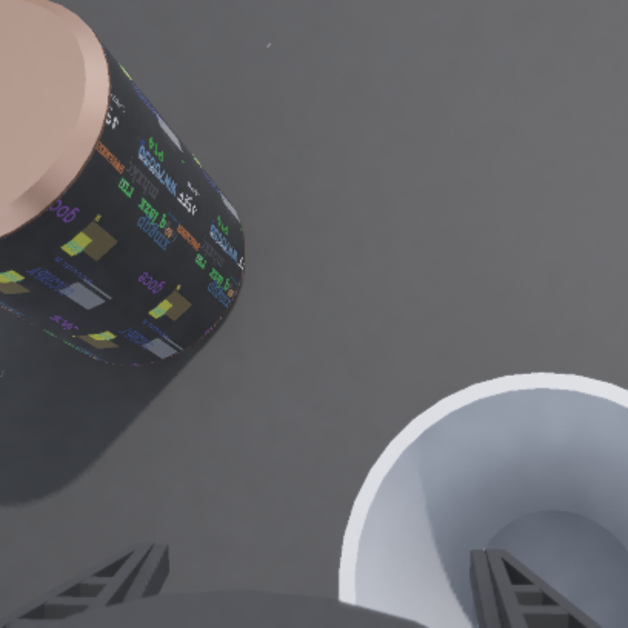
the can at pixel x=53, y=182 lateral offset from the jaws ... left: 6.7 cm
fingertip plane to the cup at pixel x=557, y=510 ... 10.7 cm
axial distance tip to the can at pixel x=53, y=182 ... 7.0 cm
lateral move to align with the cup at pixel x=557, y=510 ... right: 6.1 cm
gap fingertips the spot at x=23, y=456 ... 19.1 cm
